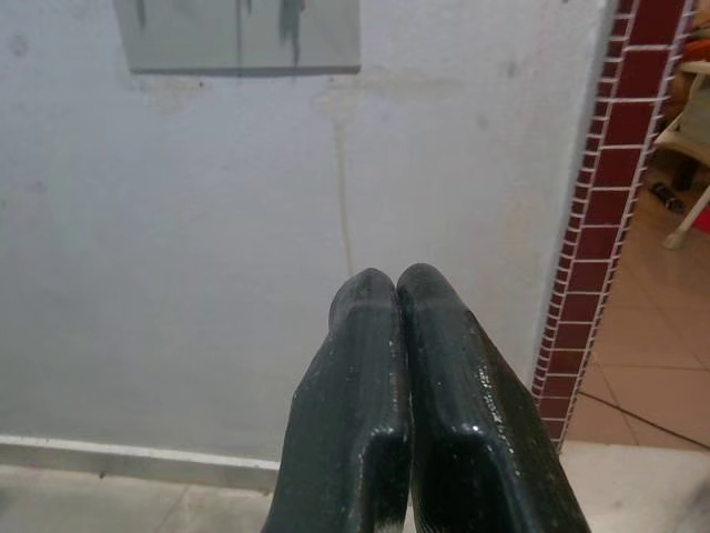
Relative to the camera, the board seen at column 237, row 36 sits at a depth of 52.4 cm.
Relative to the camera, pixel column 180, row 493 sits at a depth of 100.9 cm.
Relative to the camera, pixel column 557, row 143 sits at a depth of 54.1 cm.
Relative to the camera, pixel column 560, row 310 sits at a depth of 63.4 cm.
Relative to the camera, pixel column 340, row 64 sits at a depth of 52.7 cm.
